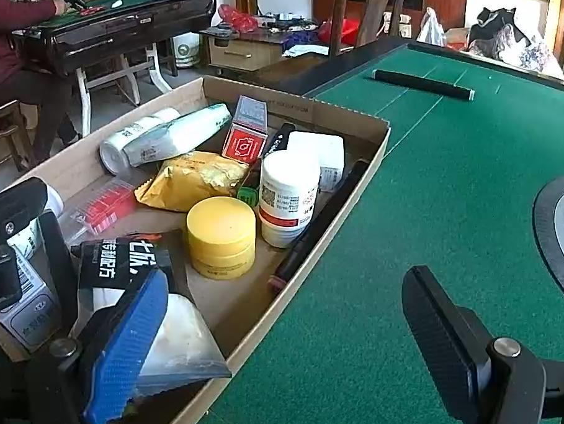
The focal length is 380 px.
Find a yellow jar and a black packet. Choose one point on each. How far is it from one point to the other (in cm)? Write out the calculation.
Yellow jar: pixel (221, 227), depth ≈ 20.8 cm
Black packet: pixel (127, 258), depth ≈ 17.1 cm
Offset across the image ≈ 4.2 cm
Depth offset = 20.8 - 17.1 = 3.7 cm
Total distance = √(offset across the image² + depth offset²) = √(4.2² + 3.7²) = 5.6 cm
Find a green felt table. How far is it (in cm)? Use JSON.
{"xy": [444, 181], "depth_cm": 30.7}
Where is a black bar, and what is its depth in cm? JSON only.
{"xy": [422, 86], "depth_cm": 48.4}
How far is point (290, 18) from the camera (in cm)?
266.6
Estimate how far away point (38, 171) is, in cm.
24.6
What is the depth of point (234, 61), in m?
2.641
